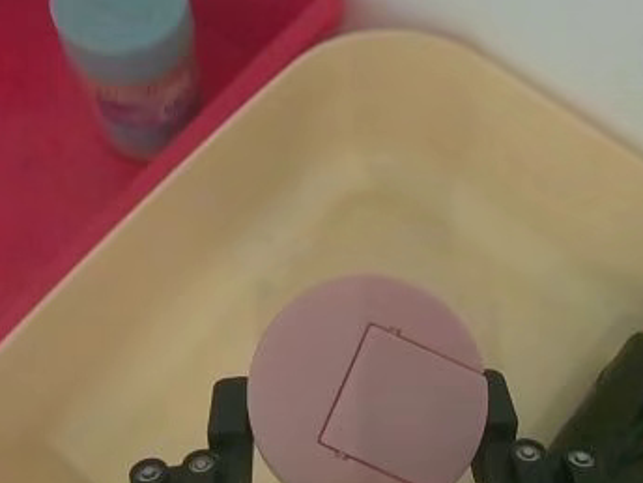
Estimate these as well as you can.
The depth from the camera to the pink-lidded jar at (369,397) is 0.149 m.
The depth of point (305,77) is 0.273 m.
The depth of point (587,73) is 0.257 m.
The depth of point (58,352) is 0.247 m.
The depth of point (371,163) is 0.332 m.
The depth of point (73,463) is 0.279 m.
